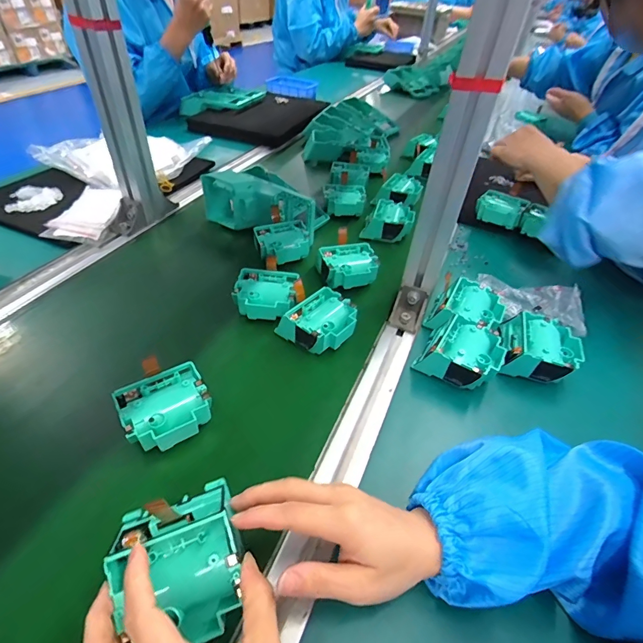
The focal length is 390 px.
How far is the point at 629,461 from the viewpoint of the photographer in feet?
0.951

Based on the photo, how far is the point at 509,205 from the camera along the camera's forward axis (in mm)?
646

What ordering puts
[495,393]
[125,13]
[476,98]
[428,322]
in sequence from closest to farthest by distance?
[476,98] → [495,393] → [428,322] → [125,13]

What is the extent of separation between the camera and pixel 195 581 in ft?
0.776

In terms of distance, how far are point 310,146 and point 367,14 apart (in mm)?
1326

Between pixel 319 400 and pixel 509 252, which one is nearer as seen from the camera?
pixel 319 400

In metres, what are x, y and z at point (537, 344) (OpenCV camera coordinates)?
(0.234, 0.025, 0.420)

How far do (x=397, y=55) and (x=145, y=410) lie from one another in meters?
2.244

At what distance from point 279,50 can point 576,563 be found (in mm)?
2244

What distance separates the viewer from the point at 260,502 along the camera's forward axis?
259mm

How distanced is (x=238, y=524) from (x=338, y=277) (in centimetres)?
33.6

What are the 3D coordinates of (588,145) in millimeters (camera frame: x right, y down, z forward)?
(689, -455, 1003)

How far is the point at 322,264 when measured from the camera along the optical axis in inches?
20.88

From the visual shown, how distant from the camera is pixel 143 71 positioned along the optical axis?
2.927 feet

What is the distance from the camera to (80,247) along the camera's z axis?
55.6 cm

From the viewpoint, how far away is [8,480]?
0.533 m

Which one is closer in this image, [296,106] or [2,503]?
[2,503]

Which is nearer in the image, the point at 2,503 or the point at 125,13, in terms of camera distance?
the point at 2,503

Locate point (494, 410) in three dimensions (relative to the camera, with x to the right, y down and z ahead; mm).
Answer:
(179, 93, 403)

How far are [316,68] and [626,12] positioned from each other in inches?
54.78

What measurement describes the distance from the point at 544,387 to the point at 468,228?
341 mm

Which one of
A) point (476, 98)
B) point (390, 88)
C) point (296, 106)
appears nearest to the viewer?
point (476, 98)

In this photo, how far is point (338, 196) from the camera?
676 mm
